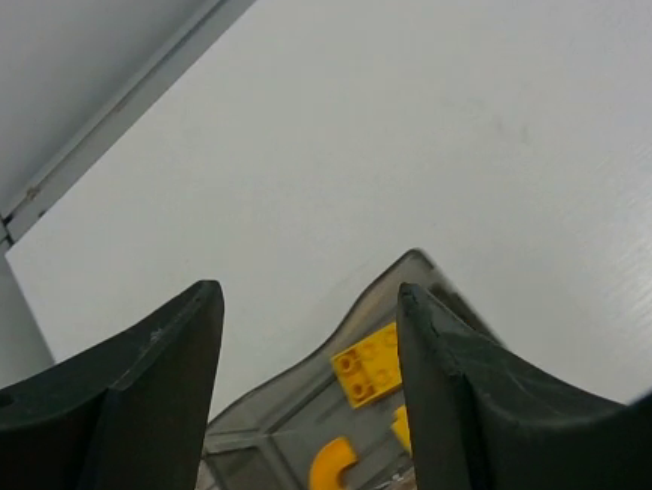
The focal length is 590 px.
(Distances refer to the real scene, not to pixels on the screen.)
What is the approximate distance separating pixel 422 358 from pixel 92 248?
408mm

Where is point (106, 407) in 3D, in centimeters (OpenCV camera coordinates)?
(-2.9, 2.1, 7.7)

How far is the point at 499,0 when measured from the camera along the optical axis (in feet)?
1.24

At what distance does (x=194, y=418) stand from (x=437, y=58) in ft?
1.06

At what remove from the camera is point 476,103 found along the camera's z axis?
1.210 ft

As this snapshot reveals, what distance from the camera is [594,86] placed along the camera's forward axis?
1.126ft

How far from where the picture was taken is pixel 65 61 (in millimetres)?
475

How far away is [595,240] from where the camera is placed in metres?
0.32

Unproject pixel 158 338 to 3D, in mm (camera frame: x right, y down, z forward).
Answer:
(-30, 17, 105)

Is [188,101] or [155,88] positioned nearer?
[188,101]

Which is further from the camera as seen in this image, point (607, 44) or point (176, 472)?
point (607, 44)

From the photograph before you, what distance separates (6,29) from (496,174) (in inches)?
14.52

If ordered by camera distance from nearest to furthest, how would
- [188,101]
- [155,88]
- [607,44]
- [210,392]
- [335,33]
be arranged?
[210,392], [607,44], [335,33], [188,101], [155,88]

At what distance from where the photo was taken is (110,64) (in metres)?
0.50

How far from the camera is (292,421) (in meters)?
0.37

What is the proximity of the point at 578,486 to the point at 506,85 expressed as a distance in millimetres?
350

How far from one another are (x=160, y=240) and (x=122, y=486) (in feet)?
1.21

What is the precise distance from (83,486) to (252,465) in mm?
295

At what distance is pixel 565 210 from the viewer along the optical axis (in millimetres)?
334

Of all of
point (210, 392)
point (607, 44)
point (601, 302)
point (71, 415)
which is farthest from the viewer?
point (607, 44)

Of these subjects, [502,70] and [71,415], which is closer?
[71,415]

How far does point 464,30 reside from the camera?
383 mm

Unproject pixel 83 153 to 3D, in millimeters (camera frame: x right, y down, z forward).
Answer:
(-214, -81, 516)
